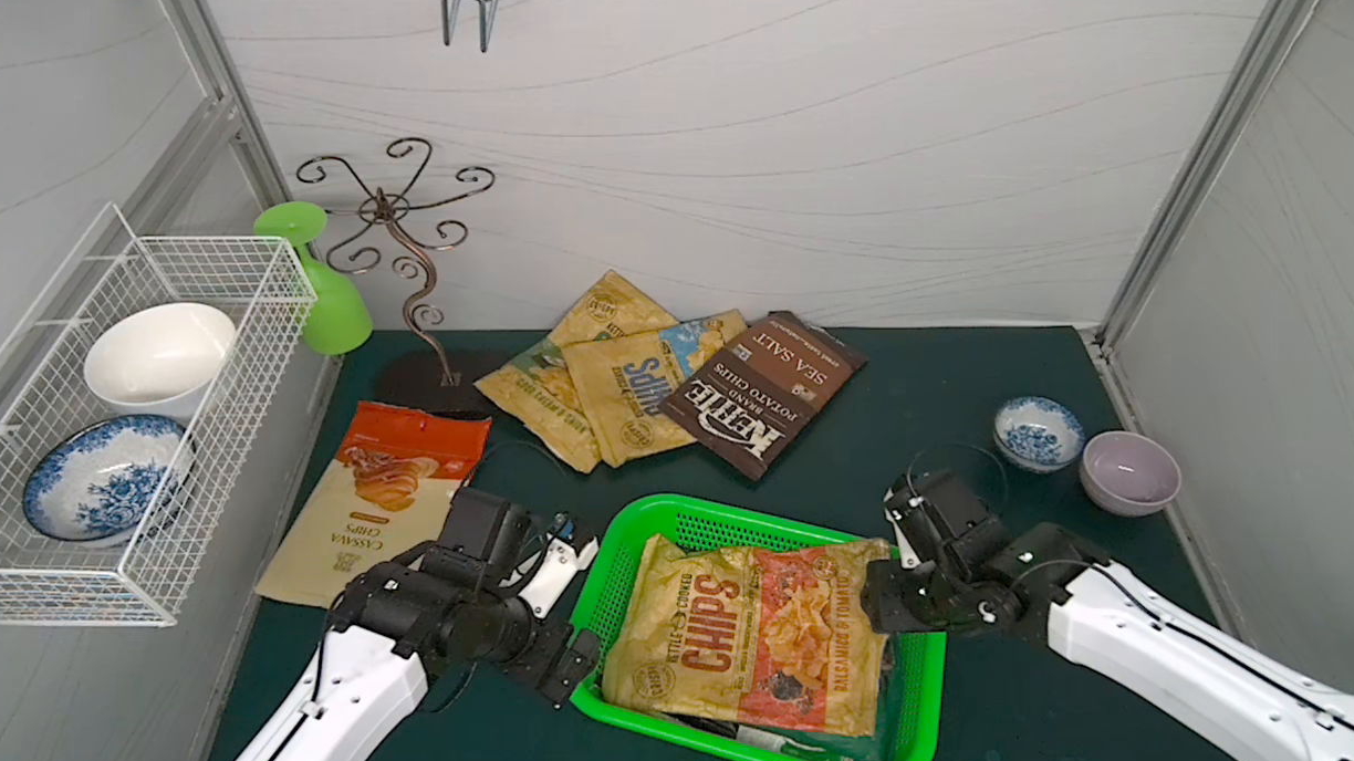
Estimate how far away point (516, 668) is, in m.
0.693
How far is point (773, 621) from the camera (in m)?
0.901
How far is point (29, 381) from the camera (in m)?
0.647
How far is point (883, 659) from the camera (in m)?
0.854
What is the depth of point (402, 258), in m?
0.992
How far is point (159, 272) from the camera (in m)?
0.796
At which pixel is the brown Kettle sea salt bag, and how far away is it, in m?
(757, 398), 1.134 m
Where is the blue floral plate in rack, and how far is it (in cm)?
(114, 479), 66.7 cm
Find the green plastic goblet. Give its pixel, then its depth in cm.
(337, 323), 97.9 cm
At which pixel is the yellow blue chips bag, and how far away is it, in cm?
(596, 407), 111.6 cm
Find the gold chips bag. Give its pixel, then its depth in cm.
(610, 325), 123.3 cm
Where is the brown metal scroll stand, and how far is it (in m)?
(412, 377), 1.165 m
